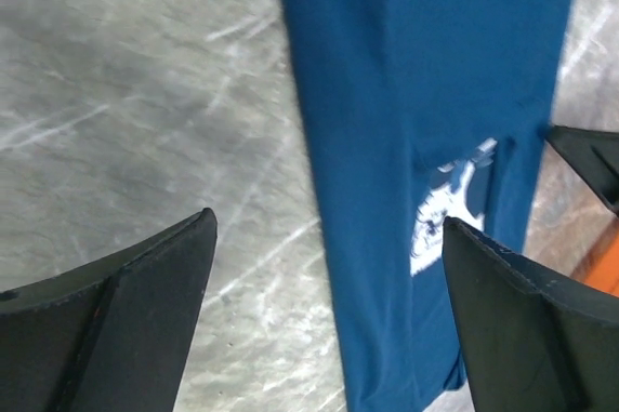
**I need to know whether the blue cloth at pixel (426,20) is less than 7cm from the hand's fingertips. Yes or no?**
no

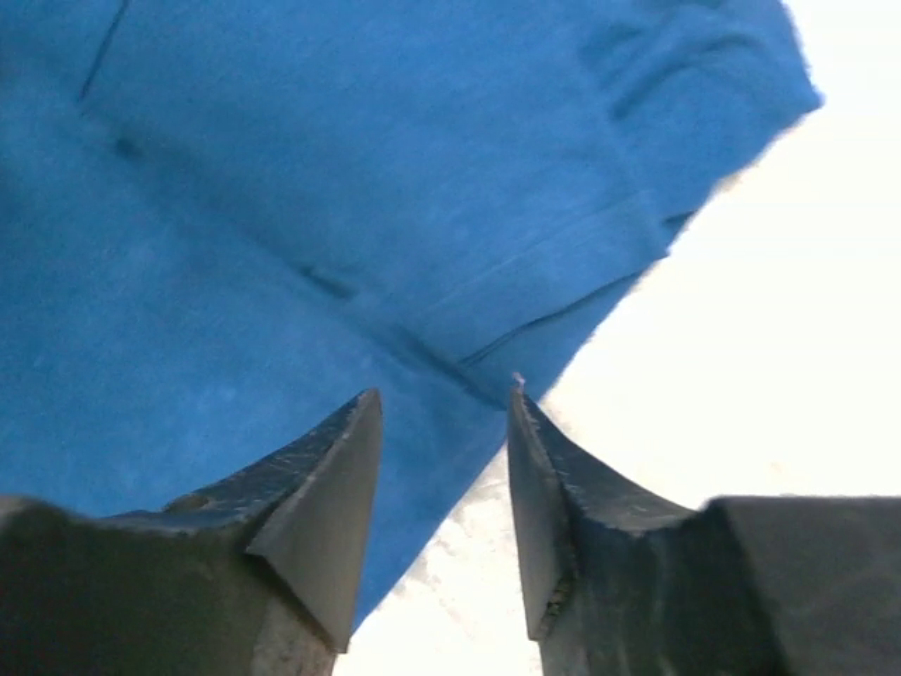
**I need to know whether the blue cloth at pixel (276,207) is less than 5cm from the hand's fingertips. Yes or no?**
no

